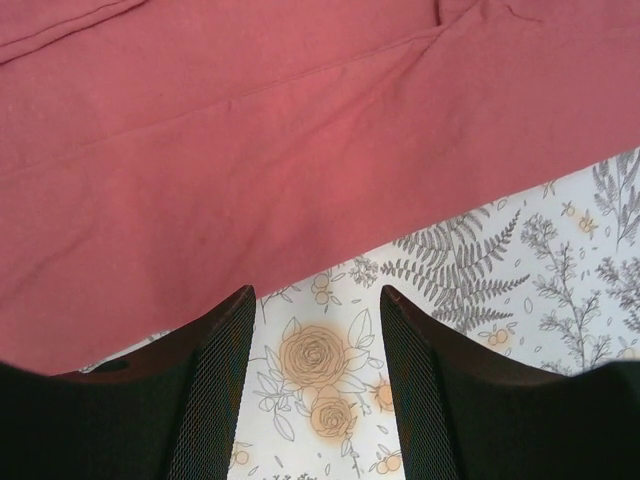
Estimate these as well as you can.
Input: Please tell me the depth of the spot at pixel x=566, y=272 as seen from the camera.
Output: The depth is 259 millimeters.
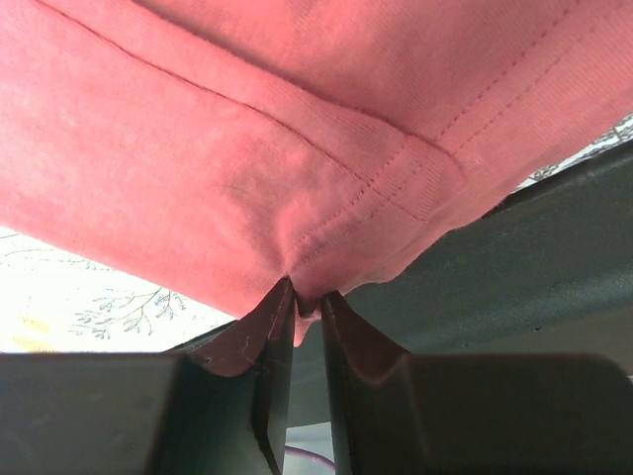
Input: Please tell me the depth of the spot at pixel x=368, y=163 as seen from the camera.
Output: The depth is 100 millimeters.
